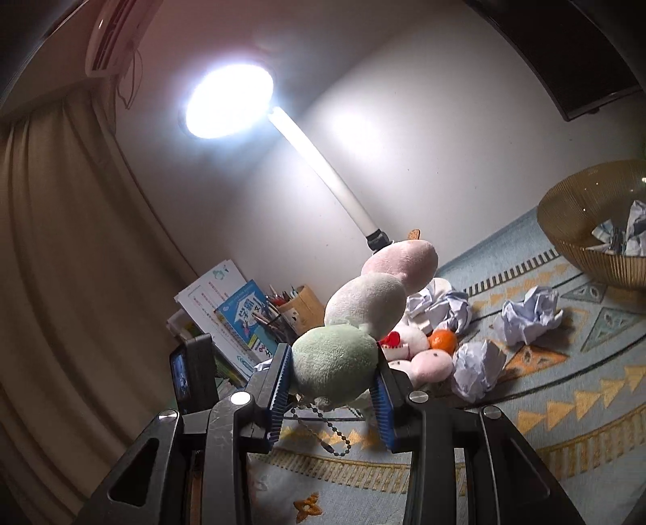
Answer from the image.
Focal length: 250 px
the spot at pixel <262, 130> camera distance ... 46.2 centimeters.
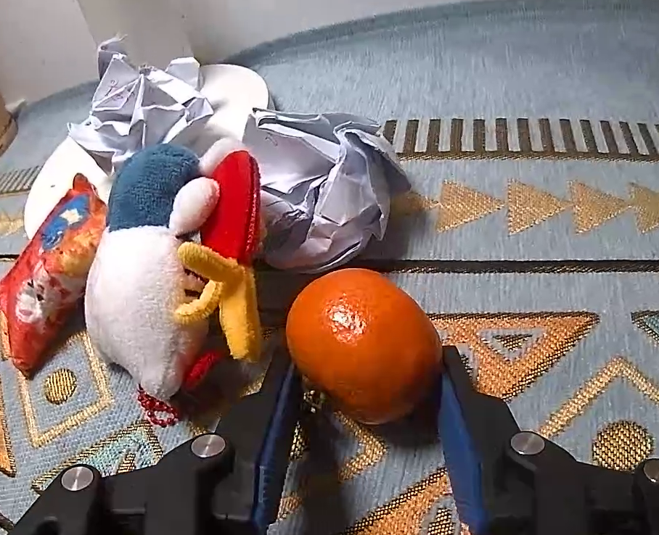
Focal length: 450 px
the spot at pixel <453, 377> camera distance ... 10.3 centimeters.
